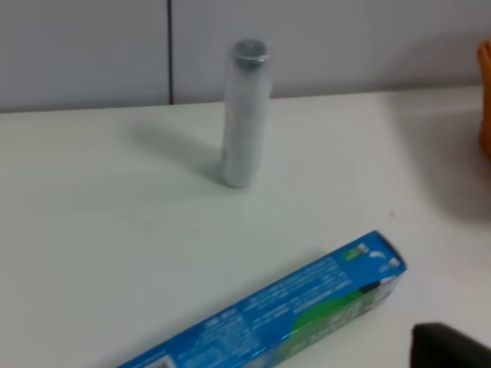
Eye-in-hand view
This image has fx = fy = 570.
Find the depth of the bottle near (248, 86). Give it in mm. Maybe 464mm.
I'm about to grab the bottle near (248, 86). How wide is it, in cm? Approximately 3.7cm.
